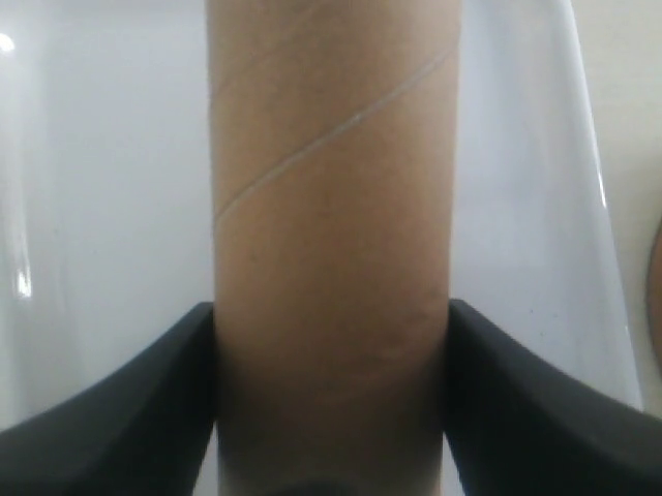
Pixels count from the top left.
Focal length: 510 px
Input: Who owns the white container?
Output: The photo can't show who owns it.
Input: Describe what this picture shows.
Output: A brown cardboard tube is seen close up between two dark gripper fingers, with a whitish tray-like container behind it and part of a brown object at the right edge.
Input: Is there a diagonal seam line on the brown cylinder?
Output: Yes, a pale diagonal seam runs across it.
Input: Need depth of the tray near (104, 207) from the camera. Give it in centimetres. Answer in JSON.
Output: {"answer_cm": 16}
Input: Is the tube near (331, 207) more than 5 centimeters from where the picture was taken? Answer in JSON.
Output: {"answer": true}
